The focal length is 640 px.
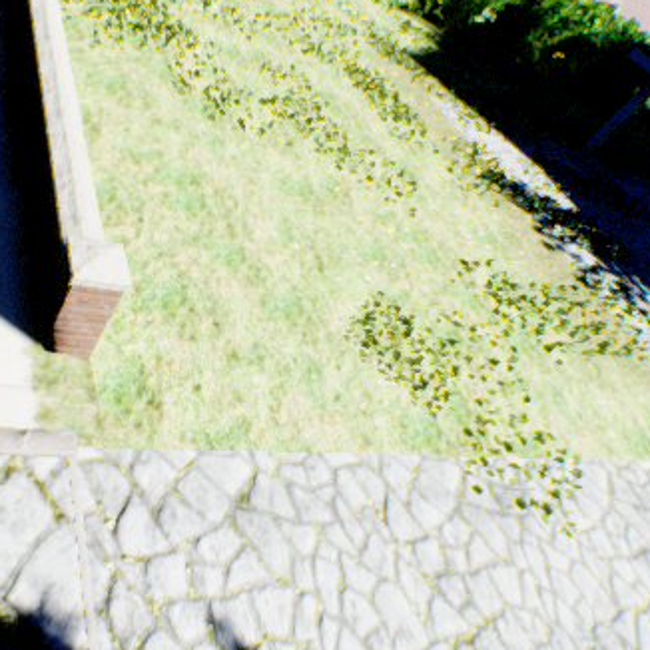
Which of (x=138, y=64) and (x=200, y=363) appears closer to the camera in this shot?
(x=200, y=363)

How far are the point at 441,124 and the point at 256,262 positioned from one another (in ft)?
30.3

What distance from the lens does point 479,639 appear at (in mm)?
5558

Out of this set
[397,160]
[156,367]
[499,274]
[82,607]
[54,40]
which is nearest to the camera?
[82,607]

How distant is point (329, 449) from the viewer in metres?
6.01

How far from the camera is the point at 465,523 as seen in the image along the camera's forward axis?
21.0 ft

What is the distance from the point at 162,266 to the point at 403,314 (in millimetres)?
3342

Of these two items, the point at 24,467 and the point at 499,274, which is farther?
the point at 499,274

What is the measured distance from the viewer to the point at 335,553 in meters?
5.26

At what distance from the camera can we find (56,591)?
3.75 m

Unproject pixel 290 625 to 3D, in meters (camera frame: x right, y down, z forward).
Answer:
(-0.28, 2.11, 4.60)

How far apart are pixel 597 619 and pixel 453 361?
298 cm

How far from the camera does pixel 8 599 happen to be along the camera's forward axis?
354cm

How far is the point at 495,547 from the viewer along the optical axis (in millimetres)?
6422

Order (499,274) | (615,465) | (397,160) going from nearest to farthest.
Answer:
(615,465)
(499,274)
(397,160)

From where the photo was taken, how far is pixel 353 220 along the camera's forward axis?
946cm

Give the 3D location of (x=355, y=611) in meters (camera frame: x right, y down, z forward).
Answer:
(0.18, 2.15, 5.01)

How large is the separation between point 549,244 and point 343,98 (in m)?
4.83

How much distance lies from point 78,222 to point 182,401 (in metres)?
1.74

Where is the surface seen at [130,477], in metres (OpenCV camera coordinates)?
(-1.46, 1.13, 4.58)

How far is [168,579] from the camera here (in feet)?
14.0

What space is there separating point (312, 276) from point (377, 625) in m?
4.02

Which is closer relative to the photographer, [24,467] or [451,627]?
[24,467]
